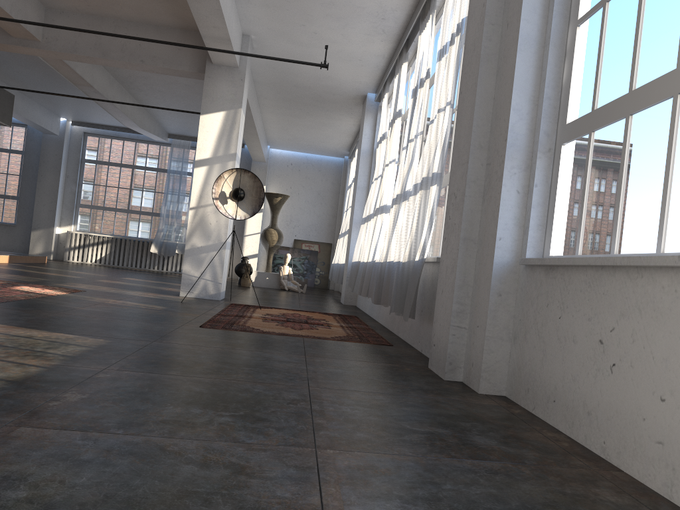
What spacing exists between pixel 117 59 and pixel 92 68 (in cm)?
239

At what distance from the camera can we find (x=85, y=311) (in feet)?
18.4

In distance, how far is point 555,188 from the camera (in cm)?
354

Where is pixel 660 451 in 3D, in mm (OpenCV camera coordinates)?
(1078, 669, 2145)

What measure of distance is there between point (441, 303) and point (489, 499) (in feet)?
8.12

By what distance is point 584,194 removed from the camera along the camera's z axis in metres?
3.16

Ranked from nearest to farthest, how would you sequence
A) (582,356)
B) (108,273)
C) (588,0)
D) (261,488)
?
1. (261,488)
2. (582,356)
3. (588,0)
4. (108,273)

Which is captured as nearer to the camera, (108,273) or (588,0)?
(588,0)

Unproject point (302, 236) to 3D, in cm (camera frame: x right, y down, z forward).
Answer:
(-189, -94, 1773)

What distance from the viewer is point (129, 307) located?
6.34 m

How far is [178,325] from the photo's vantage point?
17.4ft

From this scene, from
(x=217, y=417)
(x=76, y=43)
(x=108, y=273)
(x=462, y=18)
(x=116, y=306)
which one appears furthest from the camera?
(x=108, y=273)

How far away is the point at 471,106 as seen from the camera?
4.12 m

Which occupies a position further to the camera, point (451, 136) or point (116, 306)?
point (116, 306)

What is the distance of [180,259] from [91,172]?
3581 millimetres

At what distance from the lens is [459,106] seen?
445 cm

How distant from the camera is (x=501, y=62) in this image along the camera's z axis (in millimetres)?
3955

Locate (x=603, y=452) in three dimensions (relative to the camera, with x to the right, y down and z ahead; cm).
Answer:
(102, 79, 251)

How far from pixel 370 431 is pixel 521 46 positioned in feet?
8.41

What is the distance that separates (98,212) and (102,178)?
3.24 feet

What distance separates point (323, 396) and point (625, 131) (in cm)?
200

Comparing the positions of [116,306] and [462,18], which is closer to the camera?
[462,18]

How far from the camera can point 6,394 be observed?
2.46 metres
